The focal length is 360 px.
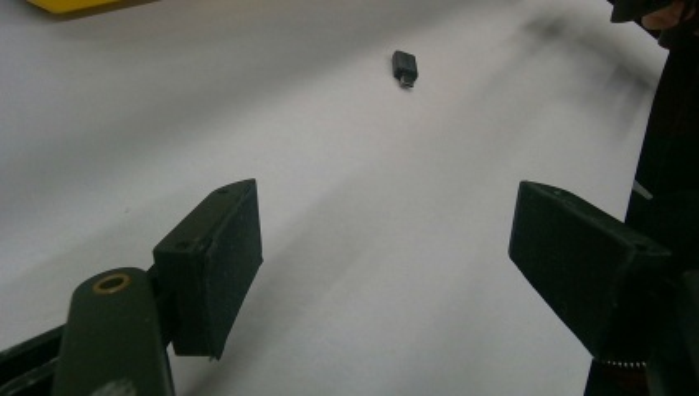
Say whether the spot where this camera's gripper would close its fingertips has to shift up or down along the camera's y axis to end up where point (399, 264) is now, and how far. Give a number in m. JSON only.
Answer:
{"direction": "down", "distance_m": 0.027}

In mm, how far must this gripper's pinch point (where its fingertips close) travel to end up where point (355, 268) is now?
46

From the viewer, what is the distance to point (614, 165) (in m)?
0.26

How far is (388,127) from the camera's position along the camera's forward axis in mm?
197

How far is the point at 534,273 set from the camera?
0.09 meters

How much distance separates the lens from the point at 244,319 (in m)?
0.12

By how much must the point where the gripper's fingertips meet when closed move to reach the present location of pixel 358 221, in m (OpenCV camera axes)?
(-0.006, 0.009, 0.049)

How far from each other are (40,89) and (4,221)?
0.06 m

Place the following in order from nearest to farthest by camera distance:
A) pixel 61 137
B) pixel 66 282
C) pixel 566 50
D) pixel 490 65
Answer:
1. pixel 66 282
2. pixel 61 137
3. pixel 490 65
4. pixel 566 50

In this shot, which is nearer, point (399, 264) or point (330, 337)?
point (330, 337)

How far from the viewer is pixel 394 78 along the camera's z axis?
0.724 feet

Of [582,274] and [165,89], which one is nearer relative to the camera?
[582,274]

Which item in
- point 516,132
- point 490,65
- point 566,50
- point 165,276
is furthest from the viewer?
point 566,50

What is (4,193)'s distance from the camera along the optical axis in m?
0.12

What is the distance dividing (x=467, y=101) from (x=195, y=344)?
0.22m

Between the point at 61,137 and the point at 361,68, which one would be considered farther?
the point at 361,68

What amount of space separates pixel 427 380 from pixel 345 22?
210mm

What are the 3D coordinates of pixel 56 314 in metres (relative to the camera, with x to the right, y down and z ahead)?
(-0.088, 0.035, 0.106)

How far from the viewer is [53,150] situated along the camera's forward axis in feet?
0.42

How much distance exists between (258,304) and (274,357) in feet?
0.06

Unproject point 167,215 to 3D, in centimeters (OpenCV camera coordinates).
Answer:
(-6.7, 0.6, 13.2)

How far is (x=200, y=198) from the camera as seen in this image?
139 mm

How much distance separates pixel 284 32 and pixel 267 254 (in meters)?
0.14

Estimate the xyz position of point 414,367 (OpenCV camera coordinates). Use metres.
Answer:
(0.025, 0.065, 0.136)

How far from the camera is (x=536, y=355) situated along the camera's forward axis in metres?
0.16

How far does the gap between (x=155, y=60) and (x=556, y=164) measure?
0.24m

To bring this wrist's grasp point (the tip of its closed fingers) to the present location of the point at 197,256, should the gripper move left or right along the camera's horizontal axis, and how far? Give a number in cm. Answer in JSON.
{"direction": "left", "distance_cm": 3.8}
